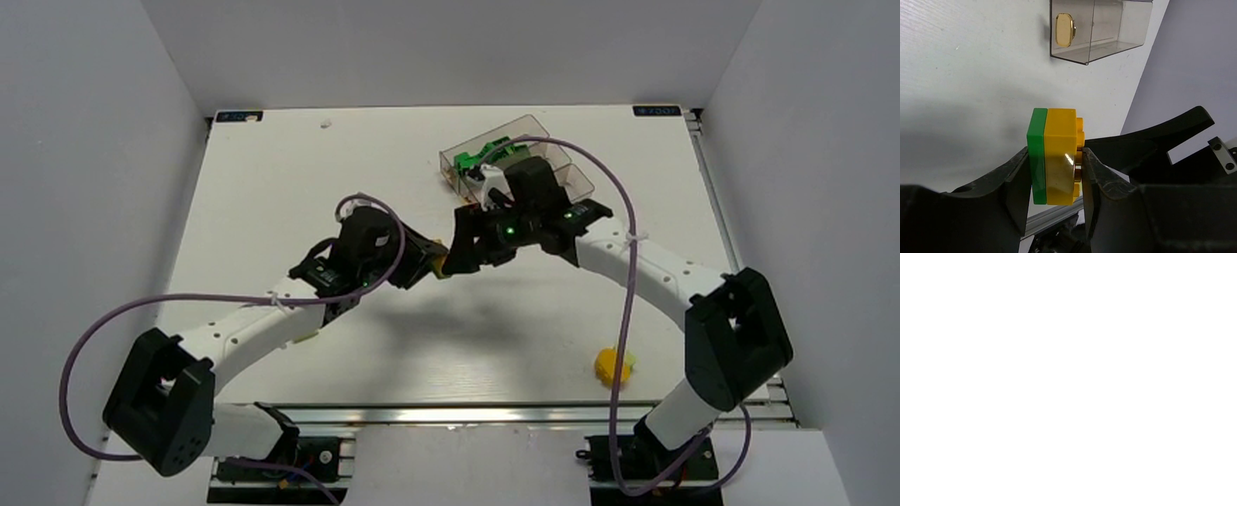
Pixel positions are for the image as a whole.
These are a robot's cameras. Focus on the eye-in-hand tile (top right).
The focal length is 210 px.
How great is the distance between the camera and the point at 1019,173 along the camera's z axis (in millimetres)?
102

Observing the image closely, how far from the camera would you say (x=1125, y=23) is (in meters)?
0.431

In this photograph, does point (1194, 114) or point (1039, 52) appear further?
point (1039, 52)

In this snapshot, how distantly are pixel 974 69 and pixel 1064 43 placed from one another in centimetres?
11.5

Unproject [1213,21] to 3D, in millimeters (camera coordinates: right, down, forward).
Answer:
(457, -328, 630)

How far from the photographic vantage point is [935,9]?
0.175 metres

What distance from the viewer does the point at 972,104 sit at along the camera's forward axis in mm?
233

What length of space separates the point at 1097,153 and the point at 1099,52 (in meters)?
0.205

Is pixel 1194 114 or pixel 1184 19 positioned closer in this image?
pixel 1194 114

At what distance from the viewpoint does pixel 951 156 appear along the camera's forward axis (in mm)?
233

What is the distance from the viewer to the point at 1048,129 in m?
0.122

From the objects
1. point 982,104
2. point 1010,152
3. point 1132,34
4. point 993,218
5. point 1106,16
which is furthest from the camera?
point 1132,34

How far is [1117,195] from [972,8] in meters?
0.218

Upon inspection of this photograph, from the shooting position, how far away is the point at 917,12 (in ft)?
0.545

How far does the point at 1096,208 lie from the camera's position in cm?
7.7

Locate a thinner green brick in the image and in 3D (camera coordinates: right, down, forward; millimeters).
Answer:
(1038, 159), at (-16, 18, 126)

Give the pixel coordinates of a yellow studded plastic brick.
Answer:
[1060, 153]

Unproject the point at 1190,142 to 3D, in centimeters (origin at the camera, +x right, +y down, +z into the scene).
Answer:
(39.3, 4.4, 63.9)

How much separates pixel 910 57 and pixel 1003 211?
169 millimetres
